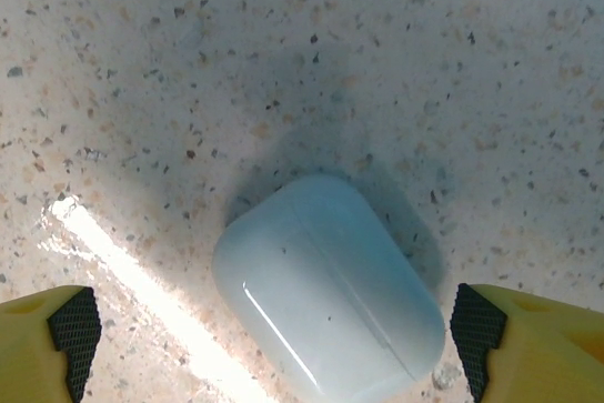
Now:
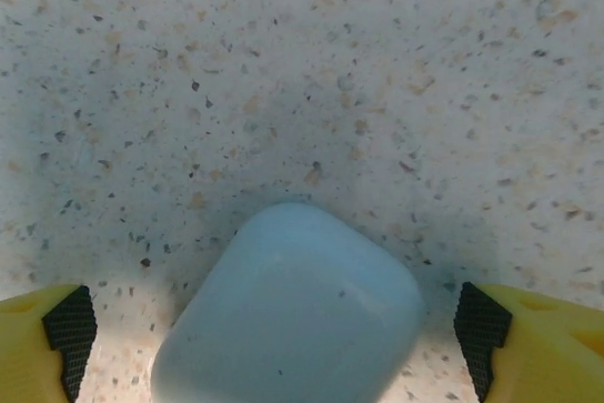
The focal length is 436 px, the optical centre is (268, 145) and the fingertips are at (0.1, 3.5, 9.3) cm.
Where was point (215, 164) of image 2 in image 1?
[292, 111]
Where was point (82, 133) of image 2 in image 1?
[198, 21]
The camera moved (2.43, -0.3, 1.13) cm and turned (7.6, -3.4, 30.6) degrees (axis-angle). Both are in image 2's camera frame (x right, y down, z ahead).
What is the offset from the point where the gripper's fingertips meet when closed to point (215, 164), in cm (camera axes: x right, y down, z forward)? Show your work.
Match in image 1: (292, 111)
Lens distortion: small
With the camera's turn undone = (292, 111) rotated by (-7.6, 3.4, -30.6) degrees = (311, 152)
Parallax in x = 311 - 215 = 96 px
Pixels from centre = 311 - 268 = 43 px
Depth = (focal length · move right - pixels from centre · move ahead) / parallax = (436 · 2.43 - 43 · 1.13) / 96 = (1059.48 - 48.59) / 96 = 1010.89 / 96 = 10.5 cm
Right of the camera = (x - centre x) · depth / focal length = (215 - 268) · 10.5 / 436 = -1.3 cm
Down from the camera = (y - centre y) · depth / focal length = (164 - 145) · 10.5 / 436 = 0.5 cm
From the fingertips = (right, down, depth) - fingertips = (-1.3, 0.5, 10.5) - (0.1, 3.5, 9.3) = (-1.4, -3.0, 1.2) cm
Between the fingers? no
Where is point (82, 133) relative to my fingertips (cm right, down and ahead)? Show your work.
Match in image 1: (198, 21)
Lens distortion: small
With the camera's turn undone = (198, 21) rotated by (-7.6, 3.4, -30.6) degrees = (188, 124)
Parallax in x = 188 - 82 = 106 px
Pixels from centre = 188 - 268 = -80 px
Depth = (focal length · move right - pixels from centre · move ahead) / parallax = (436 · 2.43 - (-80) · 1.13) / 106 = (1059.48 - (-90.4)) / 106 = 1149.88 / 106 = 10.8 cm
Right of the camera = (x - centre x) · depth / focal length = (82 - 268) · 10.8 / 436 = -4.6 cm
Down from the camera = (y - centre y) · depth / focal length = (133 - 145) · 10.8 / 436 = -0.3 cm
From the fingertips = (right, down, depth) - fingertips = (-4.6, -0.3, 10.8) - (0.1, 3.5, 9.3) = (-4.7, -3.8, 1.5) cm
Between the fingers? no
